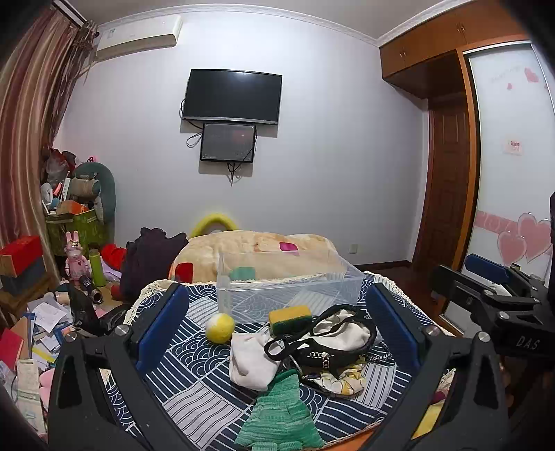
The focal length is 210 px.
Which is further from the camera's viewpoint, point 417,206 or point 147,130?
point 417,206

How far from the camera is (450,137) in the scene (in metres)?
1.516

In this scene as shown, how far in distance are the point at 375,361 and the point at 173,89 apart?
1.899m

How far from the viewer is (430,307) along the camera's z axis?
4.446 feet

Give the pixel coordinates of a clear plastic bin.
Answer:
(288, 284)

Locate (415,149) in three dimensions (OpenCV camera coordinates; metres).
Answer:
(1.536, -0.833, 1.908)

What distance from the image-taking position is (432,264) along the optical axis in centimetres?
181.5

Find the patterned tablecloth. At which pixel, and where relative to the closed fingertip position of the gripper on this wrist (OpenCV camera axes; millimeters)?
(194, 392), offset (-100, 169, 52)

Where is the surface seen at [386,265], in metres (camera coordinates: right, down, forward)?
(1.231, 0.472, 2.160)

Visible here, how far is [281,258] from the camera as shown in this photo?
0.473 m

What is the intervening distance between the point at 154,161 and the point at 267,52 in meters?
1.297

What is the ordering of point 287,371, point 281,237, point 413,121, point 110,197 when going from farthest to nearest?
point 413,121 → point 110,197 → point 281,237 → point 287,371

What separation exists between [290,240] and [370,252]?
56.22 inches

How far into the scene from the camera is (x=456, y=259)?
1026 millimetres

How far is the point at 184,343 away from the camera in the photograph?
262 millimetres

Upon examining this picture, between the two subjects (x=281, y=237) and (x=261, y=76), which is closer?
(x=281, y=237)

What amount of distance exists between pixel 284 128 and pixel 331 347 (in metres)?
1.626

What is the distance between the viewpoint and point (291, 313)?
0.305m

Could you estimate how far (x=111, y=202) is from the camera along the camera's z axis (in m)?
1.278
